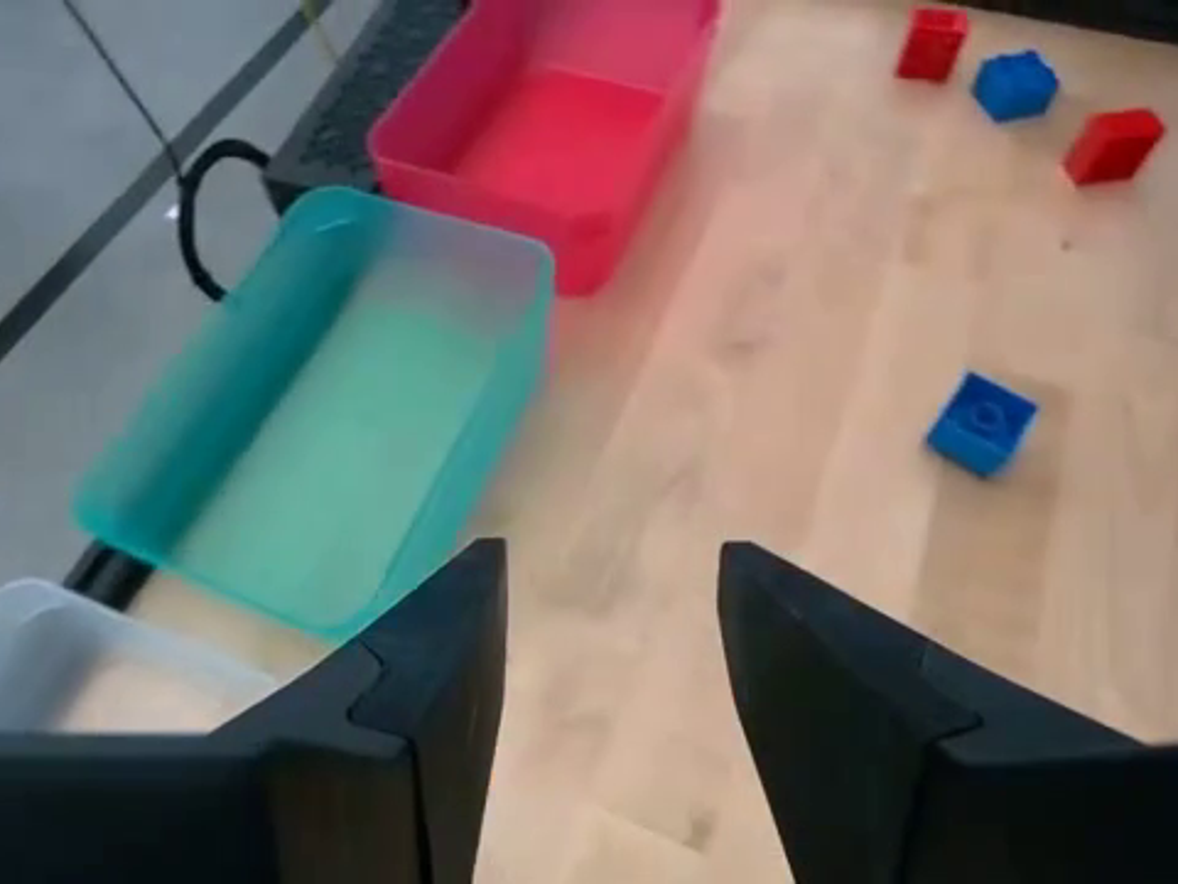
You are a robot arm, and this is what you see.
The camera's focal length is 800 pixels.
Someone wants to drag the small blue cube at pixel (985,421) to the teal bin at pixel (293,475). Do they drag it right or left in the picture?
Left.
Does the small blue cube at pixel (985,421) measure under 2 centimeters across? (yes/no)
No.
